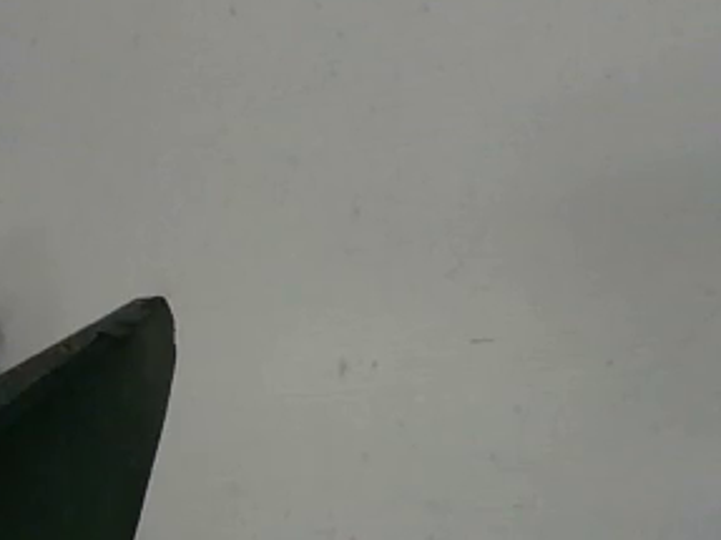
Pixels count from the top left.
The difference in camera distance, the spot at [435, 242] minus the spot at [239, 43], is -7.1 cm.
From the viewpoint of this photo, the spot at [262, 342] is 43.5 cm away.
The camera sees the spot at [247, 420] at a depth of 43.2 cm.
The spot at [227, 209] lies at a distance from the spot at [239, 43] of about 8.1 cm.
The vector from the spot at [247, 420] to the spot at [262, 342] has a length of 3.3 cm.
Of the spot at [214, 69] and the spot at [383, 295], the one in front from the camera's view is the spot at [383, 295].
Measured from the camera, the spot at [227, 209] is 45.7 cm away.
